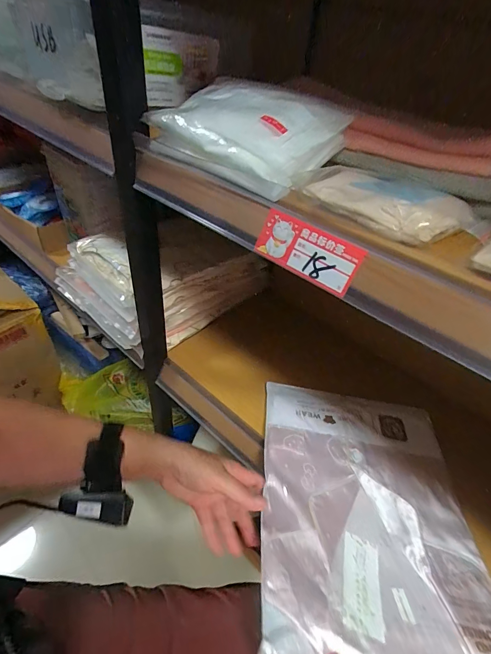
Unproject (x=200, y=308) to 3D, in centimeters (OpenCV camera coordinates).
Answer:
(-8.4, -3.5, 64.3)

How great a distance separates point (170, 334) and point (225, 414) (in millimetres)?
176

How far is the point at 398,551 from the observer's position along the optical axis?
389 mm

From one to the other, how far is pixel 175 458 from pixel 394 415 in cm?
36.7

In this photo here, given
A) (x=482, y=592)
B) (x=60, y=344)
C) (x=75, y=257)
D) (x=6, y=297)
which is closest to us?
(x=482, y=592)

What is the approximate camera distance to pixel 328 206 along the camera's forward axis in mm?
263

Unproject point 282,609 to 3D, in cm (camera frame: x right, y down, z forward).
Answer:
(3.4, 25.5, 30.8)

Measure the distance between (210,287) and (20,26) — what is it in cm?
43.4

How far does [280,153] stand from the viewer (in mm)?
291

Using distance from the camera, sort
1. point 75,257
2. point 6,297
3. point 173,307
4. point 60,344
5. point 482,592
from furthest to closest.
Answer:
point 60,344 > point 6,297 > point 75,257 > point 173,307 > point 482,592

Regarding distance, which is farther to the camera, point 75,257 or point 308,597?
point 75,257

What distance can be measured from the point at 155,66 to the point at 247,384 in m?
0.46

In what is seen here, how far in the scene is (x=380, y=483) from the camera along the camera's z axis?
0.45 metres

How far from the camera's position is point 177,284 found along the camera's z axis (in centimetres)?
57.2

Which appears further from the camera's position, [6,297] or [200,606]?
[6,297]

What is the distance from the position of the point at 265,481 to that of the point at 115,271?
1.338 ft

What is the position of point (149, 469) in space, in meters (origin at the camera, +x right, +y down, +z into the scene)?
(-0.105, 0.156, 0.373)

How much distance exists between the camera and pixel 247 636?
0.36 metres

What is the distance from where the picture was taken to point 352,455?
0.48m

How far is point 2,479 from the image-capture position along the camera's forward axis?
0.34m

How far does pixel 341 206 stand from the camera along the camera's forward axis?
0.26 metres

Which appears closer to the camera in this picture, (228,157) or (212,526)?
(228,157)

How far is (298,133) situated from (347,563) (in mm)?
432
